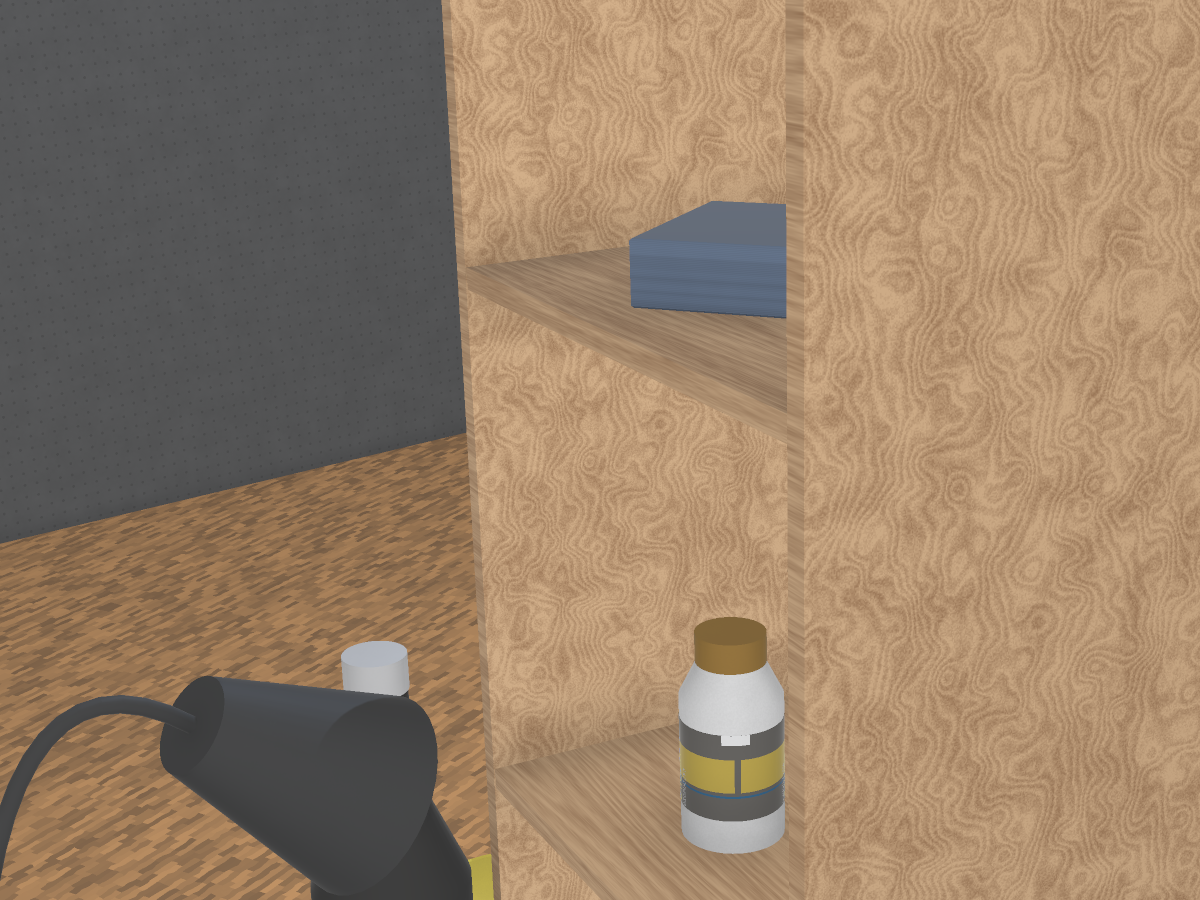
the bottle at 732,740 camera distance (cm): 76.2
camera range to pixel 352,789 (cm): 72.9
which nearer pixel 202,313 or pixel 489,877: pixel 489,877
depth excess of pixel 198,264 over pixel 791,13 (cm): 336.4
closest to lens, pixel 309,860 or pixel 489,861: pixel 309,860
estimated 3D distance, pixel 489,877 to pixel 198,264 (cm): 289.1
